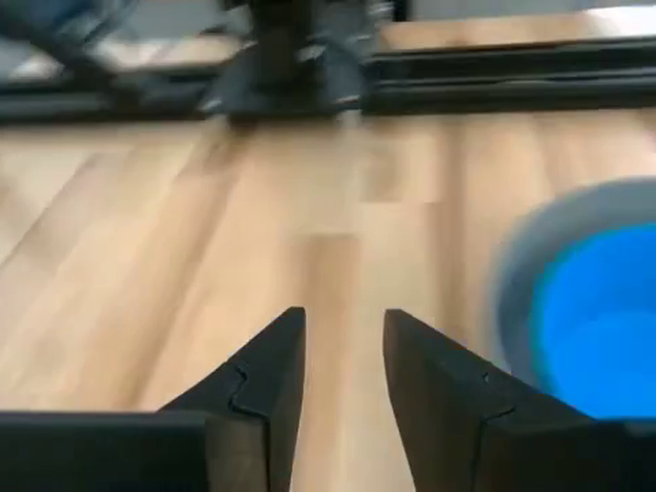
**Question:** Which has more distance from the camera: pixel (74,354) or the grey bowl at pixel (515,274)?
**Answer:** pixel (74,354)

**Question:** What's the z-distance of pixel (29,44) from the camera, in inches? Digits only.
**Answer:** 13.4

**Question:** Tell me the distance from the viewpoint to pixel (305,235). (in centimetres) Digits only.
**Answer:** 27.2

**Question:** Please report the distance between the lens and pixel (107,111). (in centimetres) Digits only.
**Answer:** 38.1

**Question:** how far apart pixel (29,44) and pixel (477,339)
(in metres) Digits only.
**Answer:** 0.392

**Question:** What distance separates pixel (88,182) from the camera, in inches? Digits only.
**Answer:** 13.0

